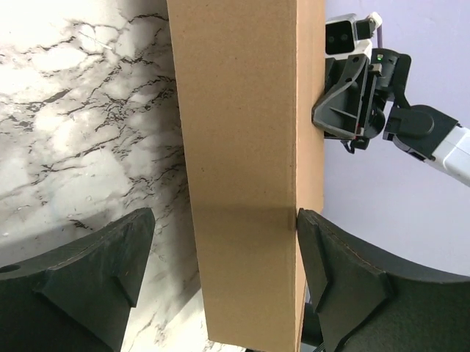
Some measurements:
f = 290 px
Relative to the camera, the cardboard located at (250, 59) sits at a depth of thirteen centimetres.
Relative to my fingers, the cardboard is on my right.
